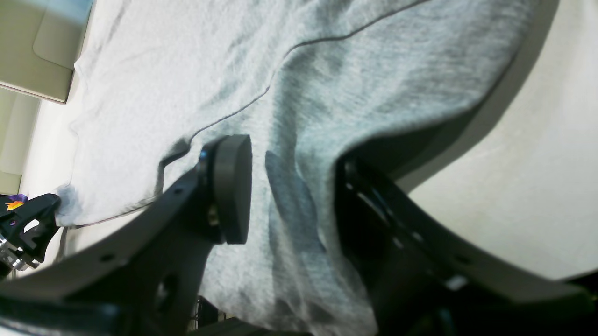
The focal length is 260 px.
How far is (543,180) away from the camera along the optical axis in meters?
0.076

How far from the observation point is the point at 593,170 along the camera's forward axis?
0.227ft

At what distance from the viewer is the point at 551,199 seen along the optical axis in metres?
0.074

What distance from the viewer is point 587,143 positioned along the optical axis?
0.071m

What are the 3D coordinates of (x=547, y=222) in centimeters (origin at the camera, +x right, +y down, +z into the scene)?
(7.2, 1.6, 7.3)

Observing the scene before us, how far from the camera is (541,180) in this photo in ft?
0.248

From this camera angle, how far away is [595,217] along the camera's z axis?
0.068 m

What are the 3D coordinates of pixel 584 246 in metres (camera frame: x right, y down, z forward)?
(0.078, 0.021, 0.068)

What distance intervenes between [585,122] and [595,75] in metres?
0.014

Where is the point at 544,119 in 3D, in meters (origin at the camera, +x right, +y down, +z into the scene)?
(0.076, -0.015, 0.078)

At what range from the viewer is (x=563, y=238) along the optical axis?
7.1 centimetres

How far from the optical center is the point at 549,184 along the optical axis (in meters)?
0.075

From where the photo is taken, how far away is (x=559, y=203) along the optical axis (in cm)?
7.2
